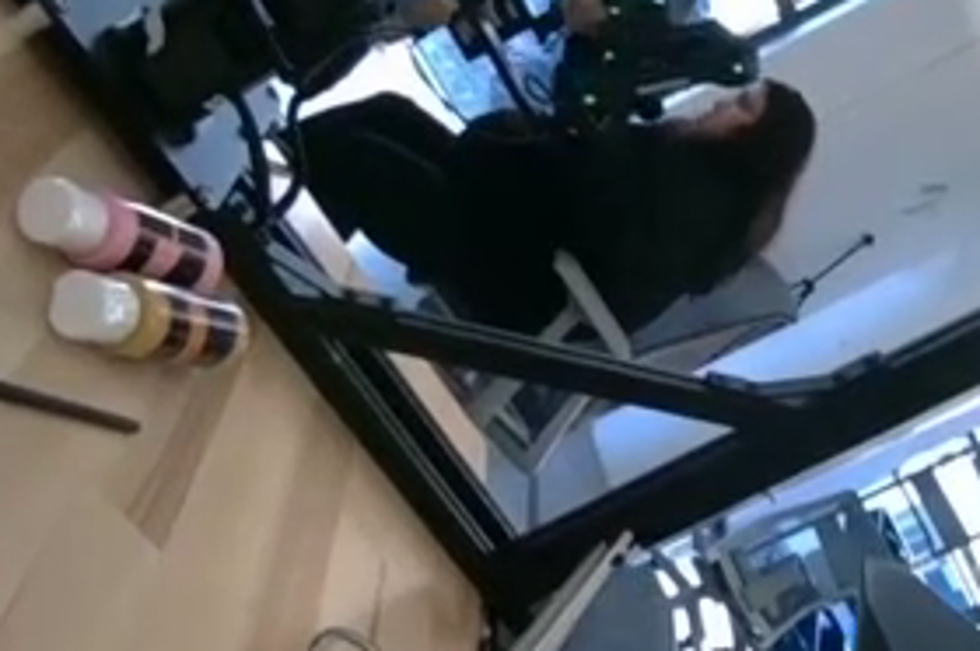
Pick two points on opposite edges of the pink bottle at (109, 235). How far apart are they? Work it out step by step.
Actual span ≈ 9.8 cm
Edges: (18, 204), (223, 275)
Span in the image = √((223 − 18)² + (275 − 204)²) = 217 px
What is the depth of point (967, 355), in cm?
68.2
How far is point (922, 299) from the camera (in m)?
4.85
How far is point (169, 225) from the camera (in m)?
0.50
